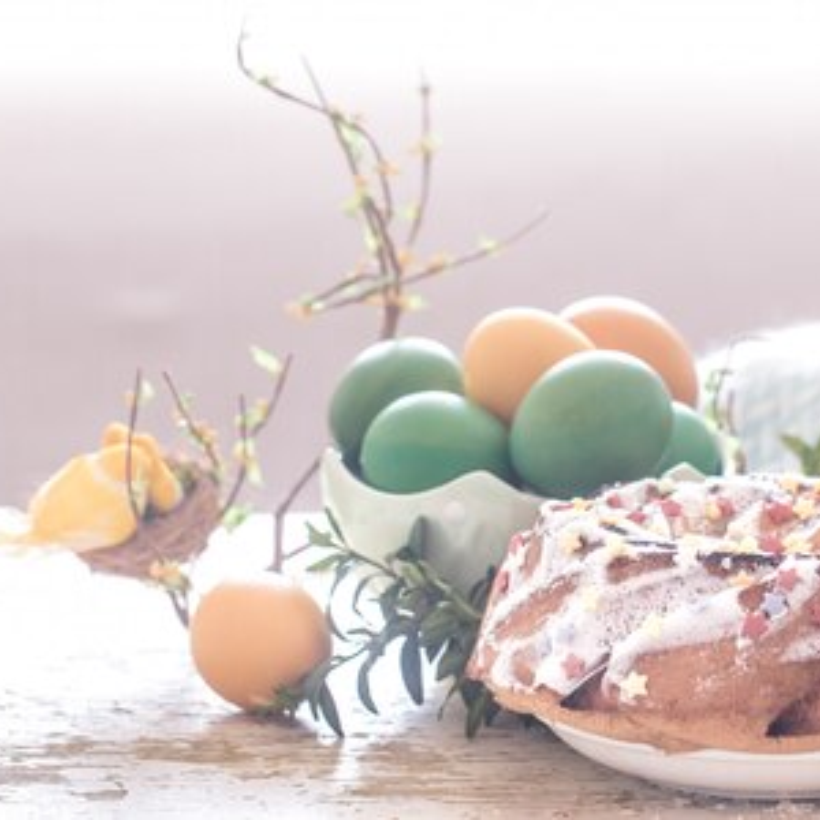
distance camera the easter cake at (769, 613) Answer: 1.050m.
How far into the scene is the white plate at (774, 766), counting from the camera? Answer: 1.067m.
What's the range from the camera to the dyed egg at (591, 425)? Answer: 1.188m.
Quick one: depth of the spot at (578, 411)? Answer: 1.189m.
What's the distance to the spot at (359, 512) from the camera position? Answer: 1.217m.
Has the spot at (118, 515) got more than 0.73m of space between it and the camera? (yes/no) Answer: Yes.
